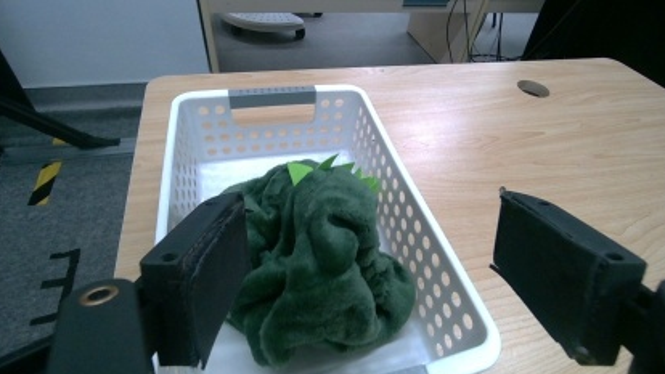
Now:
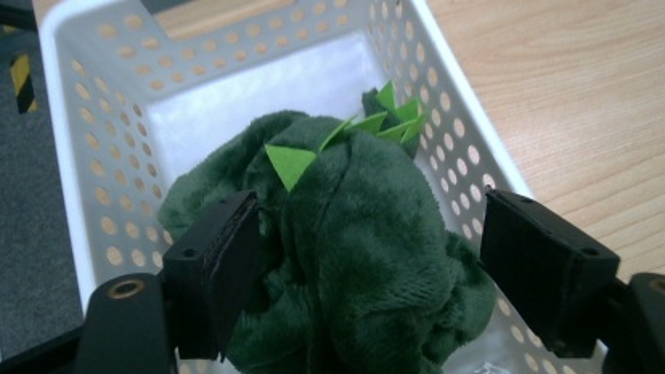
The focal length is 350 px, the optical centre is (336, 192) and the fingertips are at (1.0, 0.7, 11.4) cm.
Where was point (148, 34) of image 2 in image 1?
[223, 118]
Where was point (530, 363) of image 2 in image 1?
[439, 348]
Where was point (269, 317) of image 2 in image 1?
[256, 270]
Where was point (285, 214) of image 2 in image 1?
[290, 198]
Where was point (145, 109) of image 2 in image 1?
[198, 165]
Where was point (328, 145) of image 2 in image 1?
[320, 167]
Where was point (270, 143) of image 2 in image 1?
[289, 163]
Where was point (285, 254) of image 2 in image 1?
[280, 235]
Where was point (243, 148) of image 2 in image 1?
[265, 178]
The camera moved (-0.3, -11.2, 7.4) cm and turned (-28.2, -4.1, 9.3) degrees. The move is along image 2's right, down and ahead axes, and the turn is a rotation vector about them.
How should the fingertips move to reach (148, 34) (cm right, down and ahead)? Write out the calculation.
In image 1: (223, 118)
Lens distortion: small
Corrected for the turn = (223, 118) rotated by (28.2, 4.1, -9.3) degrees = (197, -72)
Disparity in y = -72 − 34 = -106 px
Pixels from centre = -72 − 192 = -264 px
Depth = (focal length × move down − pixels from centre × move ahead) / disparity = (350 × (-11.2) − (-264) × 7.4) / (-106) = (-3920 − (-1953.6)) / (-106) = -1966.4 / (-106) = 18.6 cm
Right of the camera ≈ -10.1 cm
Down from the camera ≈ -8.5 cm
From the fingertips = (right, down, depth) − fingertips = (-10.1, -8.5, 18.6) − (1.0, 0.7, 11.4) = (-11.1, -9.2, 7.2) cm
Would closing now pinch that exact spot? no
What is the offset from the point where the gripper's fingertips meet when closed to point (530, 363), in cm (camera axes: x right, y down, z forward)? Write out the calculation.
In image 1: (439, 348)
Lens distortion: small
Corrected for the turn = (439, 348) rotated by (28.2, 4.1, -9.3) degrees = (467, 149)
Disparity in y = 149 − 363 = -214 px
Pixels from centre = 149 − 192 = -43 px
Depth = (focal length × move down − pixels from centre × move ahead) / disparity = (350 × (-11.2) − (-43) × 7.4) / (-214) = (-3920 − (-318.2)) / (-214) = -3601.8 / (-214) = 16.8 cm
Right of the camera ≈ 9.5 cm
Down from the camera ≈ 8.3 cm
From the fingertips = (right, down, depth) − fingertips = (9.5, 8.3, 16.8) − (1.0, 0.7, 11.4) = (8.5, 7.6, 5.4) cm
Would closing now pinch that exact spot? no
